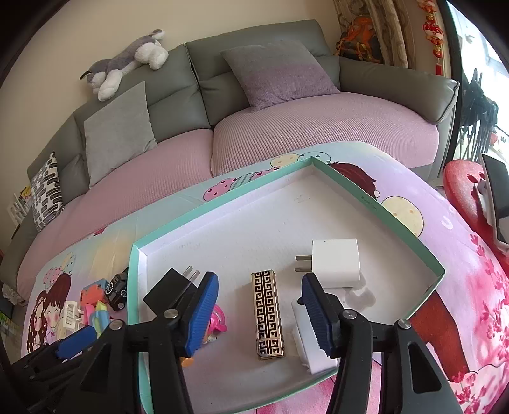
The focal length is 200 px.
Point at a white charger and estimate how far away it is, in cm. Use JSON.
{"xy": [334, 259], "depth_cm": 15.4}
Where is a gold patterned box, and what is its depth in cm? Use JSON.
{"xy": [269, 335], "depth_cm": 13.7}
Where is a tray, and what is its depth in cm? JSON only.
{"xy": [266, 222], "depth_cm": 24.1}
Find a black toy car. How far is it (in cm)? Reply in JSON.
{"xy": [115, 292], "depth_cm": 19.9}
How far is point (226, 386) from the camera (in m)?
0.12
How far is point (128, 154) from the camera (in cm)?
65.5
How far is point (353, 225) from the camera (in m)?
0.20
